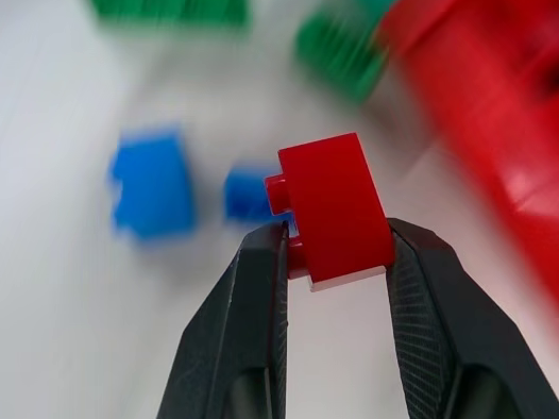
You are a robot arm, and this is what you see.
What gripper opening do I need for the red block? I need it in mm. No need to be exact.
20 millimetres
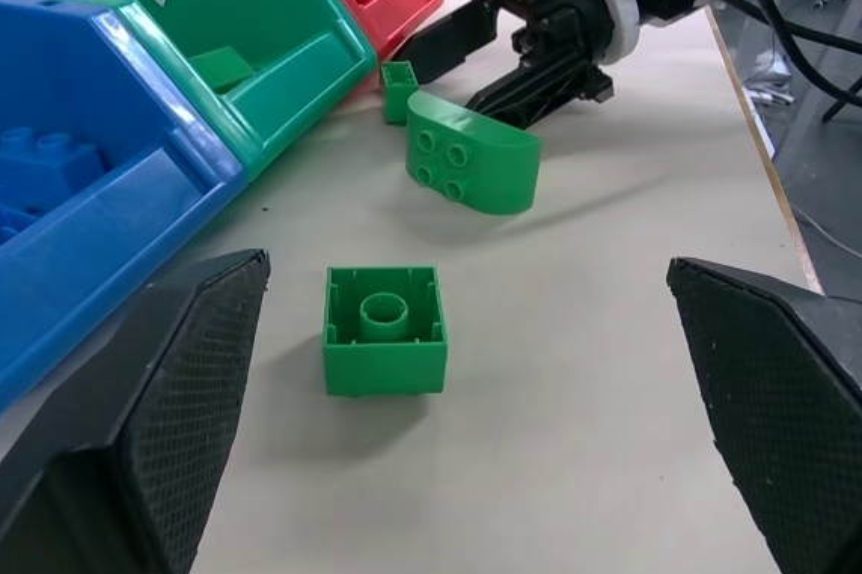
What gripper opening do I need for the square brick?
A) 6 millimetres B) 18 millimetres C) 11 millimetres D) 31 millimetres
D
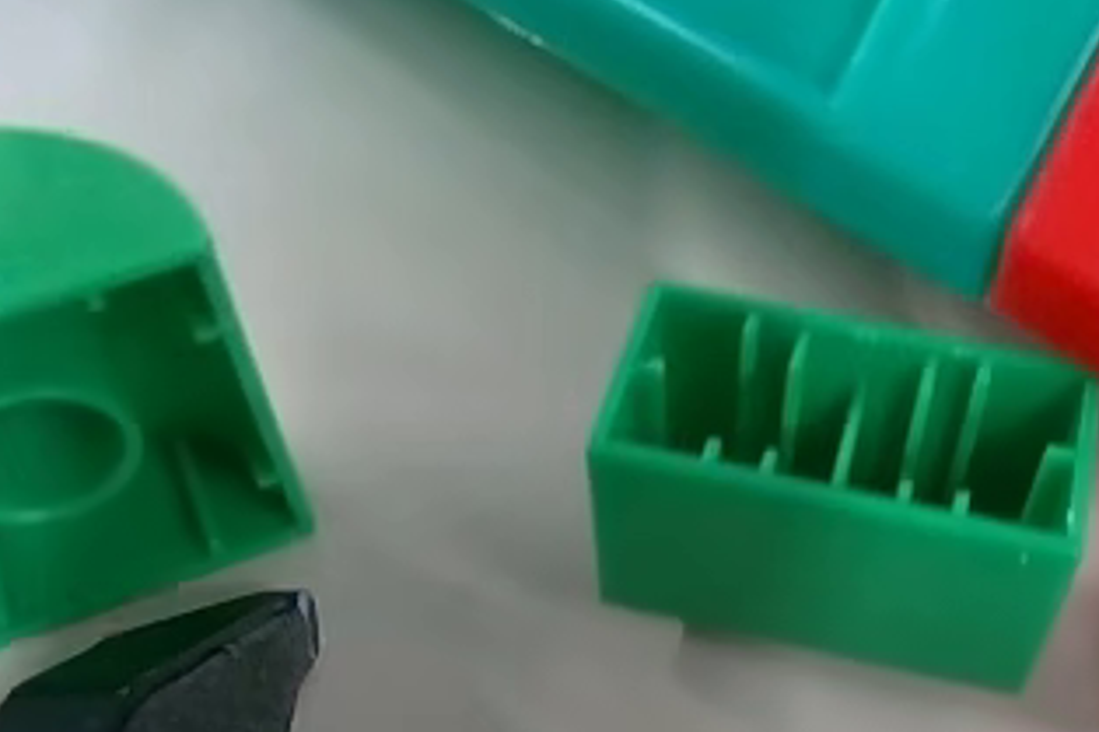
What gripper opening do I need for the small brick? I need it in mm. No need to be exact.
31 millimetres
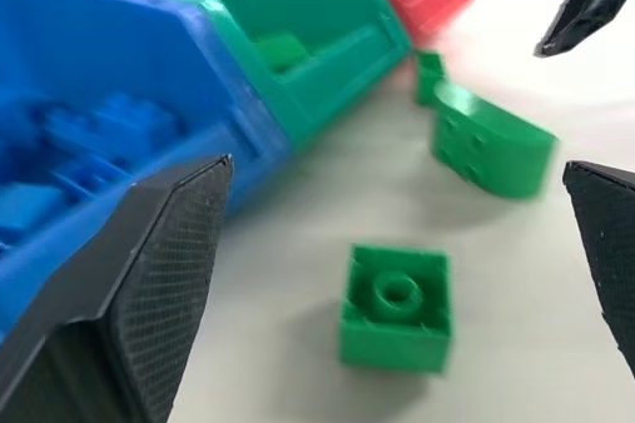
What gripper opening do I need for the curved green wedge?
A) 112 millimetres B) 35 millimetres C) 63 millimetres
B
